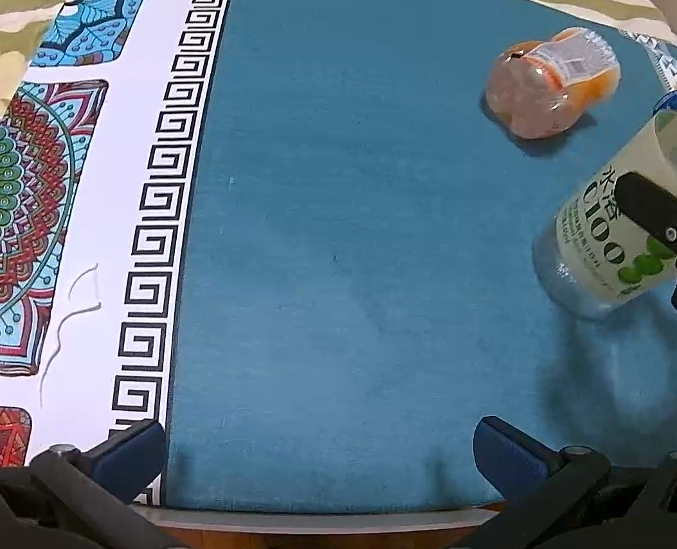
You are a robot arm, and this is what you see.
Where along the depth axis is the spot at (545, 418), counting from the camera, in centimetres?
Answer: 21.9 centimetres
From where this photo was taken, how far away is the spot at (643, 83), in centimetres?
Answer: 35.1 centimetres
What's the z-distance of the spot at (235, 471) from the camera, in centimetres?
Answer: 18.9 centimetres
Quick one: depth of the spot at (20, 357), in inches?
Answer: 7.4 inches
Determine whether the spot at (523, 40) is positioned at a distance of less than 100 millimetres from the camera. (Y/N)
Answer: N
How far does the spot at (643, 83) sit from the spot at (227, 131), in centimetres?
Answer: 36.9 centimetres
